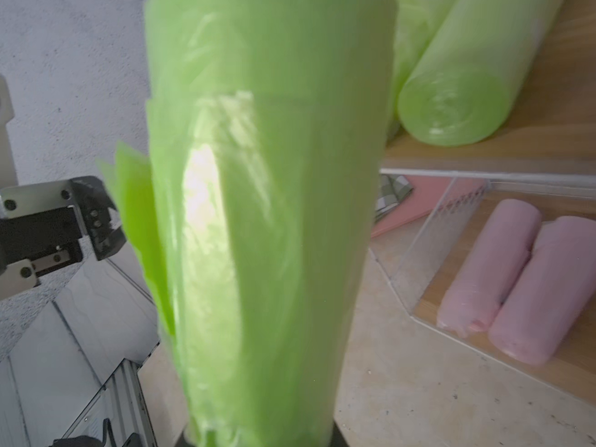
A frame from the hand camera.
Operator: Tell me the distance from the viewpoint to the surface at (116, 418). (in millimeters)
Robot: 534
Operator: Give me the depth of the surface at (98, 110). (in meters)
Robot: 0.535
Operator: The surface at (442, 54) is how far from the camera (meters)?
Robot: 0.149
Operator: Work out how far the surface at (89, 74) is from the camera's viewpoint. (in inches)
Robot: 20.3
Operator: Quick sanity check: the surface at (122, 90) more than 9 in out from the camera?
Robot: Yep
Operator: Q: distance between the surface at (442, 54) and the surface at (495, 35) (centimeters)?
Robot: 1.9
